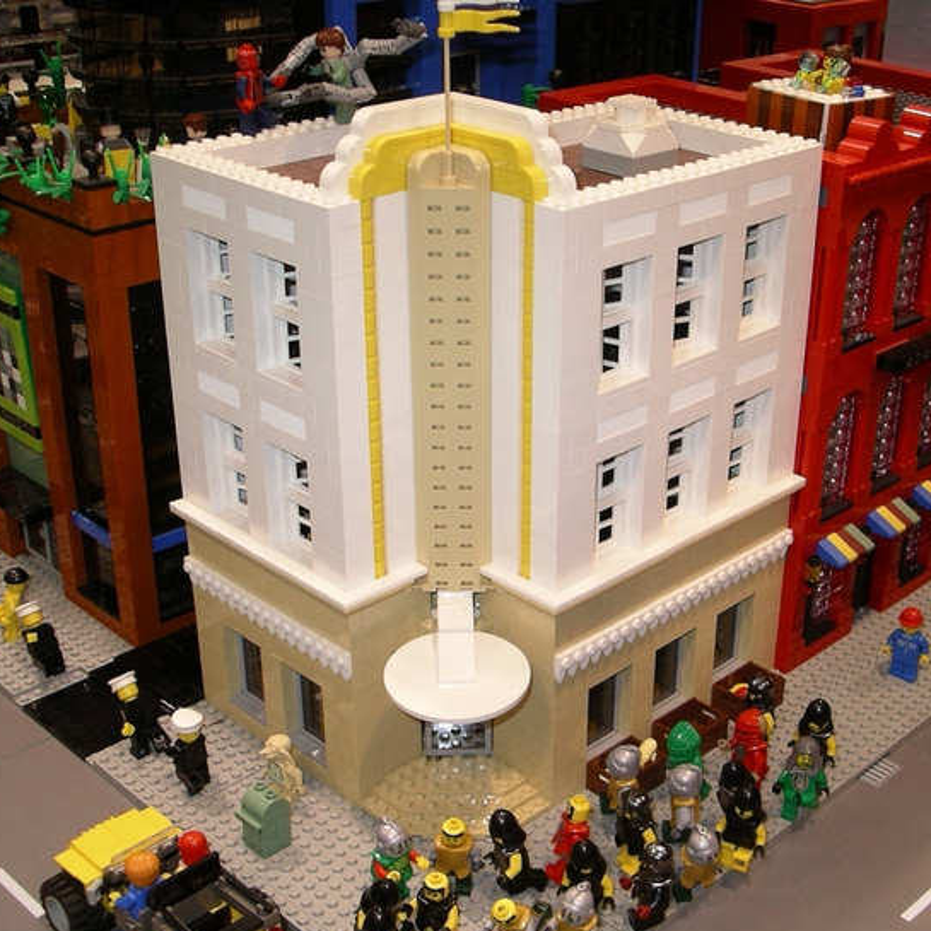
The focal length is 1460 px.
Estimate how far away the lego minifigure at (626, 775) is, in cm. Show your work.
Edge pixels: (648, 737), (603, 812)
Actual span ≈ 4.0 cm
Apparent span = √((648 - 603)² + (812 - 737)²) = 87 px
Distance = focal length × actual span / apparent span = 1460 × 4.0 / 87 = 67.1 cm
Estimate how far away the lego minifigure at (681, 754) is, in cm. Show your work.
Edge pixels: (687, 720), (701, 798)
Actual span ≈ 3.8 cm
Apparent span = √((701 - 687)² + (798 - 720)²) = 79 px
Distance = focal length × actual span / apparent span = 1460 × 3.8 / 79 = 70.2 cm
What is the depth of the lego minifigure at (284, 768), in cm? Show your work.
Edge pixels: (271, 735), (293, 801)
Actual span ≈ 3.3 cm
Apparent span = √((293 - 271)² + (801 - 735)²) = 70 px
Distance = focal length × actual span / apparent span = 1460 × 3.3 / 70 = 68.8 cm
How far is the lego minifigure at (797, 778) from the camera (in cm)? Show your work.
Edge pixels: (819, 742), (783, 818)
Actual span ≈ 4.0 cm
Apparent span = √((819 - 783)² + (818 - 742)²) = 84 px
Distance = focal length × actual span / apparent span = 1460 × 4.0 / 84 = 69.5 cm
